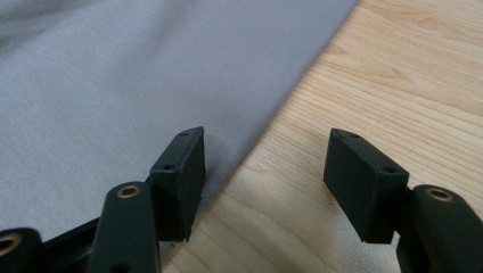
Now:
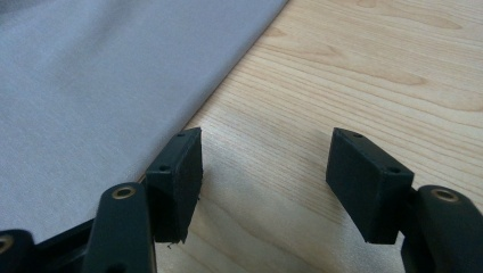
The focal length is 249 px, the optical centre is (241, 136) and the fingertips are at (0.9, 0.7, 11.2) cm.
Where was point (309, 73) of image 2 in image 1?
[375, 96]
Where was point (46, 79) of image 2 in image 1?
[104, 83]
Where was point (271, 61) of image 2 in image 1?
[335, 81]
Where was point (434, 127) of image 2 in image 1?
out of view
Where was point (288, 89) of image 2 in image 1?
[355, 111]
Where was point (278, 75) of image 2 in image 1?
[343, 96]
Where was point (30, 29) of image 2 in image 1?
[85, 29]
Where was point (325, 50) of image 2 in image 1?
[389, 72]
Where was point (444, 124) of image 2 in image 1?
out of view
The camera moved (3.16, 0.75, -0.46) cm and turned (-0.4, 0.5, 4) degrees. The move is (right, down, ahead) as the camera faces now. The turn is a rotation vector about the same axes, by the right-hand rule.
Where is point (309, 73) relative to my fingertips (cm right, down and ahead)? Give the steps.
Match in image 1: (375, 96)
Lens distortion: small
With the camera's turn undone = (375, 96) rotated by (0.4, -0.5, -4) degrees = (369, 85)
Disparity in x = 369 - 309 = 60 px
Pixels from centre = 369 - 241 = 128 px
Depth = (focal length · move right - pixels from centre · move ahead) / disparity = (249 · 3.16 - 128 · (-0.46)) / 60 = (786.84 - (-58.88)) / 60 = 845.72 / 60 = 14.1 cm
Right of the camera = (x - centre x) · depth / focal length = (309 - 241) · 14.1 / 249 = 3.9 cm
Down from the camera = (y - centre y) · depth / focal length = (73 - 136) · 14.1 / 249 = -3.6 cm
From the fingertips = (right, down, depth) - fingertips = (3.9, -3.6, 14.1) - (0.9, 0.7, 11.2) = (3.0, -4.3, 2.9) cm
Is that point where the fingertips would close? no
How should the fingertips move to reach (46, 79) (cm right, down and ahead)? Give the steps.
Match in image 1: (104, 83)
Lens distortion: small
With the camera's turn undone = (104, 83) rotated by (0.4, -0.5, -4) degrees = (98, 91)
Disparity in x = 98 - 46 = 52 px
Pixels from centre = 98 - 241 = -143 px
Depth = (focal length · move right - pixels from centre · move ahead) / disparity = (249 · 3.16 - (-143) · (-0.46)) / 52 = (786.84 - 65.78) / 52 = 721.06 / 52 = 13.9 cm
Right of the camera = (x - centre x) · depth / focal length = (46 - 241) · 13.9 / 249 = -10.9 cm
Down from the camera = (y - centre y) · depth / focal length = (79 - 136) · 13.9 / 249 = -3.2 cm
From the fingertips = (right, down, depth) - fingertips = (-10.9, -3.2, 13.9) - (0.9, 0.7, 11.2) = (-11.8, -3.9, 2.7) cm
Is that point where the fingertips would close? no
